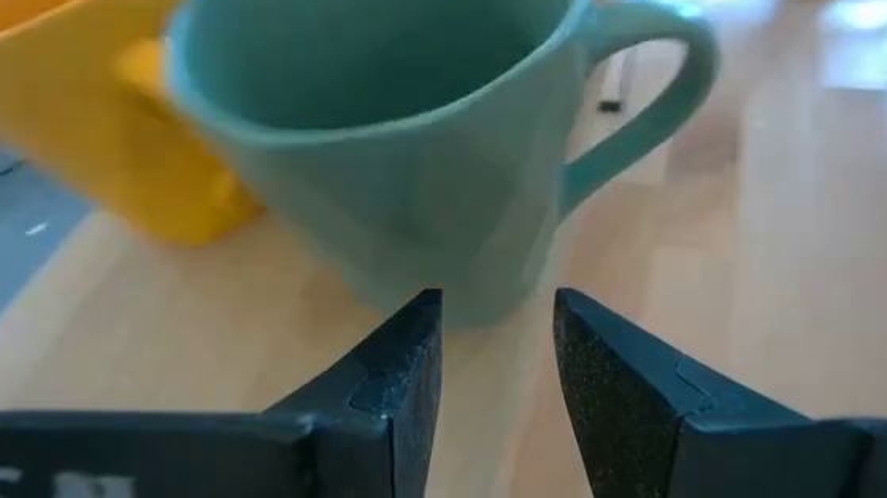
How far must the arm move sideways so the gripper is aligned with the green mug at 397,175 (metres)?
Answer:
Left 0.019 metres
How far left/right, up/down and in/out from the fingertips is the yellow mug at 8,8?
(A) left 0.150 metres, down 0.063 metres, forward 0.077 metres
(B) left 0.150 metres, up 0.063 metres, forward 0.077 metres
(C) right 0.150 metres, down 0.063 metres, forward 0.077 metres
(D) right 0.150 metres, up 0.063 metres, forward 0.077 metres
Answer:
(B) left 0.150 metres, up 0.063 metres, forward 0.077 metres
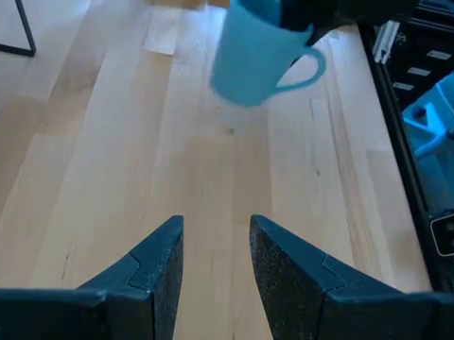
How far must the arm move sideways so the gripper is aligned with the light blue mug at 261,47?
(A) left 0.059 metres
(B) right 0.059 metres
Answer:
(B) right 0.059 metres
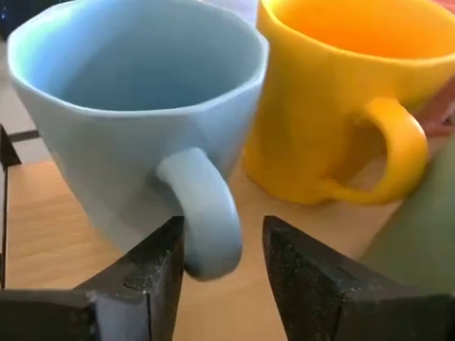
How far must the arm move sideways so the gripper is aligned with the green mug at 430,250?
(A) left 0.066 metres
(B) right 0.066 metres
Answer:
(B) right 0.066 metres
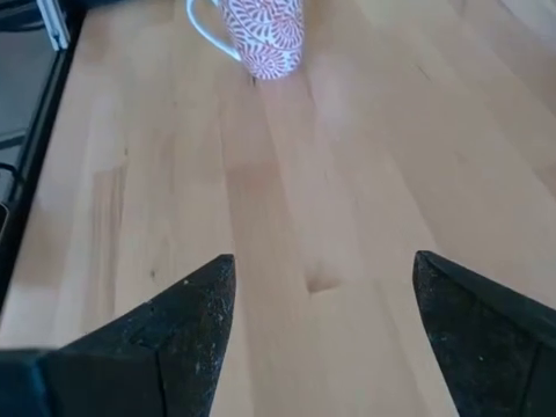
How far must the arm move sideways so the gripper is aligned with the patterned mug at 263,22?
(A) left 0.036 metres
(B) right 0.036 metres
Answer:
(A) left 0.036 metres
